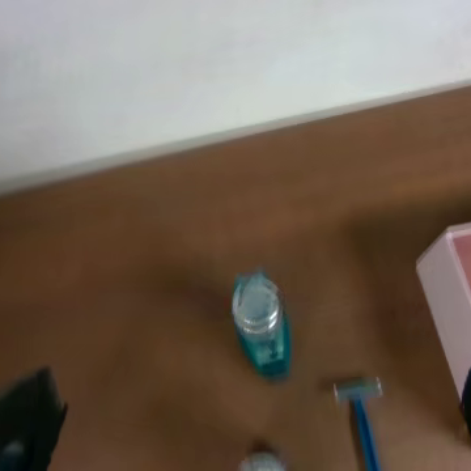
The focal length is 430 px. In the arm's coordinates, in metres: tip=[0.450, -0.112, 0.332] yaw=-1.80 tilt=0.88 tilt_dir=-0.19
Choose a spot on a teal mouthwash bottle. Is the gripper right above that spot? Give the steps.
Teal mouthwash bottle: pixel (261, 321)
Spot straight below the gripper: (279, 416)
Error right in the picture ~ -0.010 m
Error up in the picture ~ 0.053 m
Picture right, in the arm's axes = (cos(yaw), sin(yaw)) = (cos(-1.80), sin(-1.80)) = (-0.227, -0.974)
Picture up, in the arm's axes = (-sin(yaw), cos(yaw)) = (0.974, -0.227)
Move = error right * picture right + error up * picture up = -0.010 * (-0.227, -0.974) + 0.053 * (0.974, -0.227) = (0.054, -0.002) m
Goal = tip + move = (0.450, -0.112) + (0.054, -0.002) = (0.504, -0.114) m
Distance to move = sqrt(0.054**2 + (-0.002)**2) = 0.054 m
Lined up (within 0.02 m)? 0.054 >= 0.02, so no
